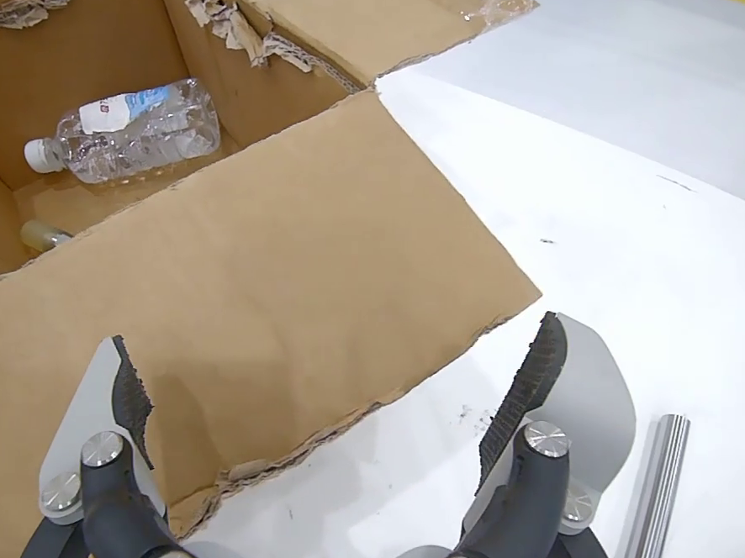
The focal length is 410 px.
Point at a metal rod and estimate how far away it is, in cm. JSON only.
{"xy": [654, 497], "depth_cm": 23.5}
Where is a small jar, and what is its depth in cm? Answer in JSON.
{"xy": [39, 234], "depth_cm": 36.4}
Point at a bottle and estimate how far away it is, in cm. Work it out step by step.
Location: (130, 130)
Edges: (28, 164), (215, 110)
Span in pixels = sqrt((215 - 28)**2 + (164 - 110)**2) = 195 px
Real span ~ 18.0 cm
Depth = focal length * real span / span in pixels = 410 * 18.0 / 195 = 37.8 cm
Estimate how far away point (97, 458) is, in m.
0.080
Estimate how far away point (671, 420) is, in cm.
25.4
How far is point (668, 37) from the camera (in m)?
1.481
